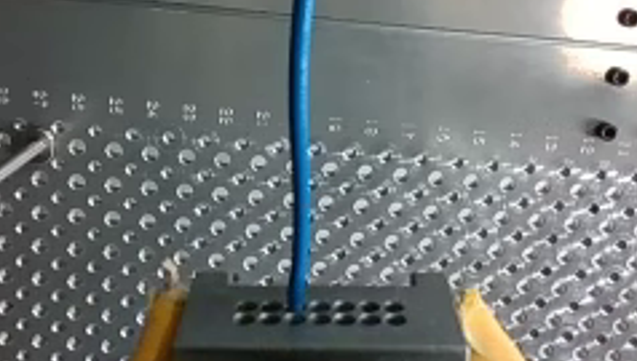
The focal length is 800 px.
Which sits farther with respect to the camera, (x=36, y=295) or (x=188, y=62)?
(x=36, y=295)

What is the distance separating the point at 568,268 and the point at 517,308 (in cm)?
3.7

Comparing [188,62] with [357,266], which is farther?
[357,266]

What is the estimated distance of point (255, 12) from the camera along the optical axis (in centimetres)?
42.8

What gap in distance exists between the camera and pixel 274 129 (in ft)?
1.45

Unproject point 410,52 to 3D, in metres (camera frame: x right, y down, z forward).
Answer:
(0.049, -0.068, 0.431)

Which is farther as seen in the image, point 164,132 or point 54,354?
point 54,354

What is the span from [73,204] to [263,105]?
0.12 meters

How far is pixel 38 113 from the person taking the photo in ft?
1.43

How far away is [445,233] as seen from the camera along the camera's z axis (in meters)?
0.46

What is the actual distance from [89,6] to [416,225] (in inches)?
8.41

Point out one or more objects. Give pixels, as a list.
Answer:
- grey connector [322,316]

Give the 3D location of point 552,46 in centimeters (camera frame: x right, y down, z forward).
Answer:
(12.4, -7.1, 43.2)

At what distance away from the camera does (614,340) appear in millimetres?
480

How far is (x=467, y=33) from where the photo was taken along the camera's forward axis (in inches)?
16.91

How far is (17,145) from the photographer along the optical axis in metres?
0.44

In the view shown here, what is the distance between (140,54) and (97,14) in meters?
0.03

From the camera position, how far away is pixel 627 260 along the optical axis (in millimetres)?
466
